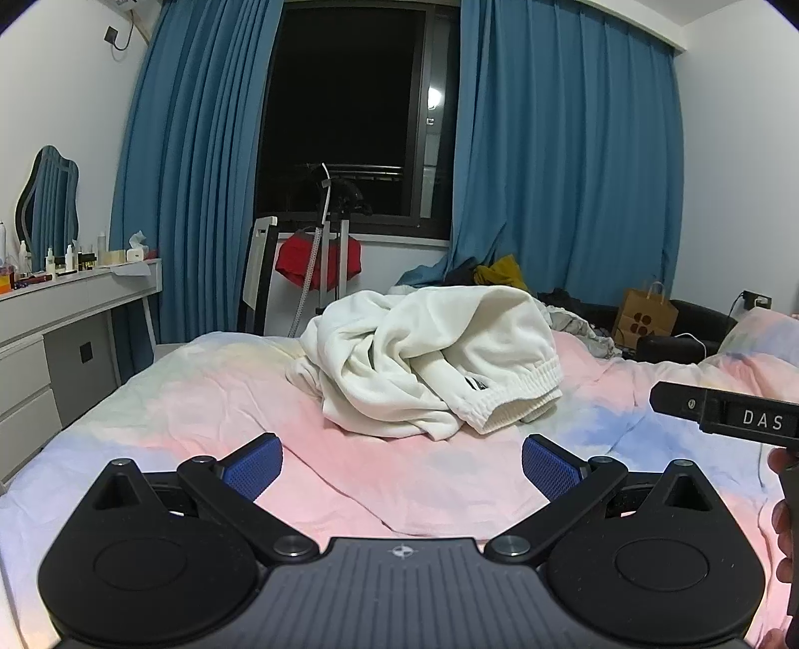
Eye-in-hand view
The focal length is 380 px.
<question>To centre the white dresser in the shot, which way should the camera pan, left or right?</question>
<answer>left</answer>
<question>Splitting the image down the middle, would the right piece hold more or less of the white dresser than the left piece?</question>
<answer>less</answer>
